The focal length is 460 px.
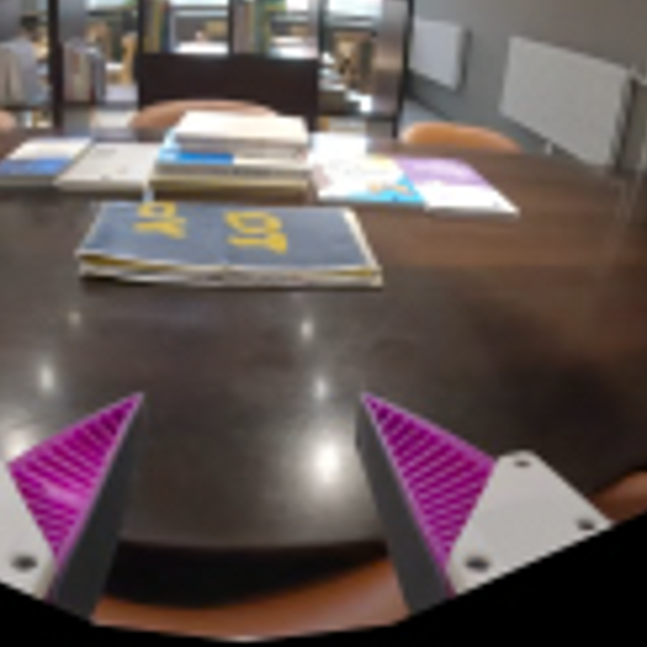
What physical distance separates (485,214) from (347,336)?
44.4 cm

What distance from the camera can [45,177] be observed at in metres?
0.639

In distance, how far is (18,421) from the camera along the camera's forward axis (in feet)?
1.048

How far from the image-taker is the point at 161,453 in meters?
0.334

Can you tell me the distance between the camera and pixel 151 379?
39.2cm

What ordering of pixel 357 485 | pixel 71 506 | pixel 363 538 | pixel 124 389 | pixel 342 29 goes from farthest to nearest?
1. pixel 342 29
2. pixel 124 389
3. pixel 357 485
4. pixel 363 538
5. pixel 71 506

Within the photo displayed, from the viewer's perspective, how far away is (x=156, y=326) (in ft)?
1.471

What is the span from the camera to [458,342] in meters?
0.494

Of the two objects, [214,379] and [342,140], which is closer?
[214,379]

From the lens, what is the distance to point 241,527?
29.9 cm

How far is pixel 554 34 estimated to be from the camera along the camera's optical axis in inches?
108.36

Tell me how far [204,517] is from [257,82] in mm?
1713

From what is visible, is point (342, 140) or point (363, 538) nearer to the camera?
point (363, 538)

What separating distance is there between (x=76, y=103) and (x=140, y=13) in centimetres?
48.7

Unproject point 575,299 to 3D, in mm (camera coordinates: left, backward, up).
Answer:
(-360, -588, 14)

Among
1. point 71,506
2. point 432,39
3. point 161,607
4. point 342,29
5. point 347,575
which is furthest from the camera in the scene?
point 342,29

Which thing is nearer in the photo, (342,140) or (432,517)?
(432,517)

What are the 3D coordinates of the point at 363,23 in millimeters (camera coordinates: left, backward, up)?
(-645, -5003, 3716)

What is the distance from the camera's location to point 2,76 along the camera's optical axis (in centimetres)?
147.1

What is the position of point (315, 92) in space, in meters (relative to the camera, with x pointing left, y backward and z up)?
(0.010, -1.681, 0.904)

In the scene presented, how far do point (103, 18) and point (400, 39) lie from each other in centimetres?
439.1

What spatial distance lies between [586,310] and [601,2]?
3007 mm

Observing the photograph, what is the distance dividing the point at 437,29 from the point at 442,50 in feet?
1.009
